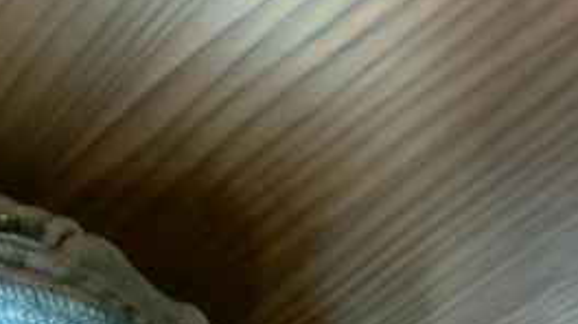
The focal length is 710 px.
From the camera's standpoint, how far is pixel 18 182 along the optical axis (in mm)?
238

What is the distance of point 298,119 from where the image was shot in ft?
0.731

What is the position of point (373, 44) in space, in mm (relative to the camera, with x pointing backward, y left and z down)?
(-216, -24, -34)

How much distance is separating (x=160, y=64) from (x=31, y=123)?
0.051m

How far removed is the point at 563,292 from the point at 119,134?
0.144 meters

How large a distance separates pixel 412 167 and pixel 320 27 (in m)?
0.050

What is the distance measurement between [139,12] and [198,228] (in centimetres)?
7.3

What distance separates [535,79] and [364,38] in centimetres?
4.8

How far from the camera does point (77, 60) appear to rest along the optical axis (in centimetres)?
22.6

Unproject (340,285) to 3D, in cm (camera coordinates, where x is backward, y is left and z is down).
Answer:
(-23.2, -1.5, 3.9)

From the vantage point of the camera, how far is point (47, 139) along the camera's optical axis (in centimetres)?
23.3

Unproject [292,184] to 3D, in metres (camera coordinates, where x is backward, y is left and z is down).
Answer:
(-0.227, 0.000, 0.007)

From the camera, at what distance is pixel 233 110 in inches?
8.83

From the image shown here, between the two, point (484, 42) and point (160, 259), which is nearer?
point (484, 42)

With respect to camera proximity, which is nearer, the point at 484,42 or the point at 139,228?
the point at 484,42

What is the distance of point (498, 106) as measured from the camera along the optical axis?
0.709 feet

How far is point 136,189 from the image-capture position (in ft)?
0.766

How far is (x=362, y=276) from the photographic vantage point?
231 mm

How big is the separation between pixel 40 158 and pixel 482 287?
5.84 inches

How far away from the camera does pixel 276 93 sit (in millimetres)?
222
